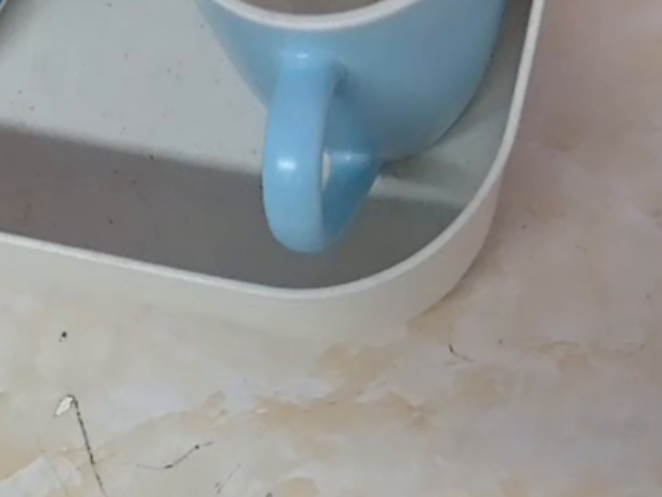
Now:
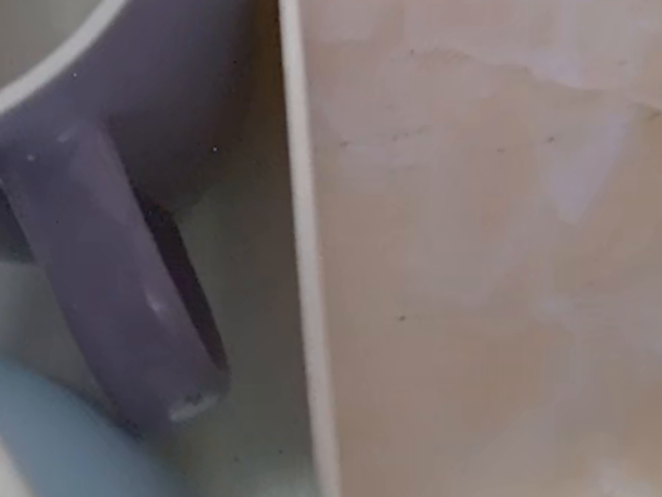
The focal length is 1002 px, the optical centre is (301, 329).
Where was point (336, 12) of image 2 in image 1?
out of view
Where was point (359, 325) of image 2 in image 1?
out of view
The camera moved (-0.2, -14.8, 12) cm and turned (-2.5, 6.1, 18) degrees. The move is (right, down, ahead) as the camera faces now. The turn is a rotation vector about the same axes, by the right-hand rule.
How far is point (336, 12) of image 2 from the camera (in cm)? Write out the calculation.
In image 1: out of view, so can't triangulate
Depth by eye ≈ 21.0 cm
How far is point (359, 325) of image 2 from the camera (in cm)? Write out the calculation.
In image 1: out of view, so can't triangulate
Depth by eye ≈ 20.0 cm
